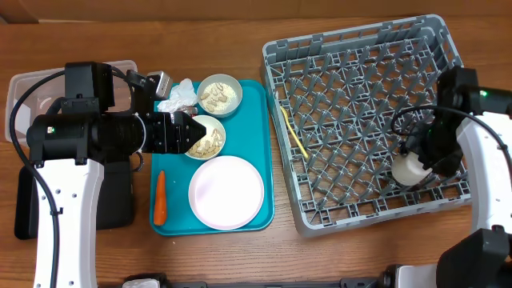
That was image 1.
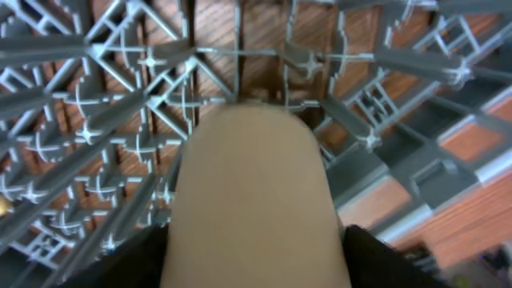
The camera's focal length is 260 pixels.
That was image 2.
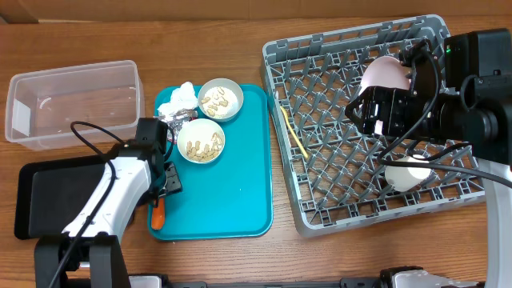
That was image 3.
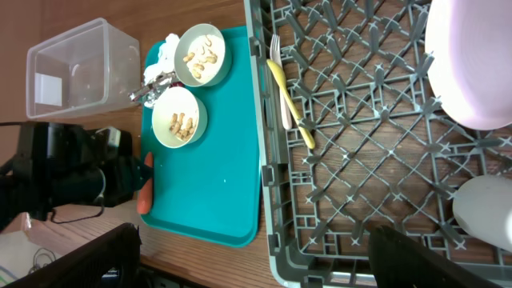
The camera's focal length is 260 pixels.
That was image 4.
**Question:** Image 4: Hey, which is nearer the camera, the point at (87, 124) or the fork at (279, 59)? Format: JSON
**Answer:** {"estimate": "fork at (279, 59)"}

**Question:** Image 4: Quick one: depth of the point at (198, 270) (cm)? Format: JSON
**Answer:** {"estimate_cm": 52.6}

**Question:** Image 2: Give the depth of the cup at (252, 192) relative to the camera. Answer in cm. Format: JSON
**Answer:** {"estimate_cm": 7.4}

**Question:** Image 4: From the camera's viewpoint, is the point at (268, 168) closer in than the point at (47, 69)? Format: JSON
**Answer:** {"estimate": true}

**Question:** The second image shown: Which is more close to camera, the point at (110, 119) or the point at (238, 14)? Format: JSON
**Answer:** {"estimate": "point at (110, 119)"}

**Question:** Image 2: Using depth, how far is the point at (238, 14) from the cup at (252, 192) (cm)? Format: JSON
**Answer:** {"estimate_cm": 14.9}

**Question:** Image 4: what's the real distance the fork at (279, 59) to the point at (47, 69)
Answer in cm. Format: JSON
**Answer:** {"estimate_cm": 66.2}

